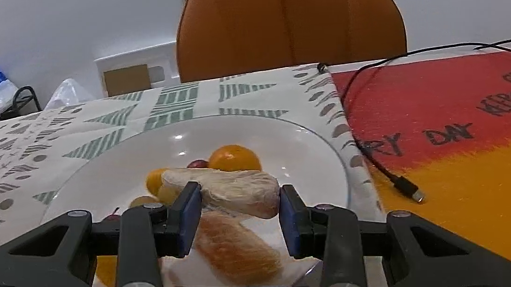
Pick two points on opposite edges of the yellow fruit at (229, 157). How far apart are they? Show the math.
Real span ≈ 3.4 cm
Edge pixels: (209, 157), (257, 157)
Span in the image = 257 - 209 = 48 px
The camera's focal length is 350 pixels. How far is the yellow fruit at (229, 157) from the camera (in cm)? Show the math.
Depth = focal length · real span / span in the image = 350 · 3.4 / 48 = 24.8 cm
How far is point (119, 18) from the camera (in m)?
1.626
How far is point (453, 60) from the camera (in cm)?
42.6
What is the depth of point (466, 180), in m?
0.222
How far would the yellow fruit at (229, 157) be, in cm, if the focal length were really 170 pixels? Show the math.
Depth = focal length · real span / span in the image = 170 · 3.4 / 48 = 12.0 cm
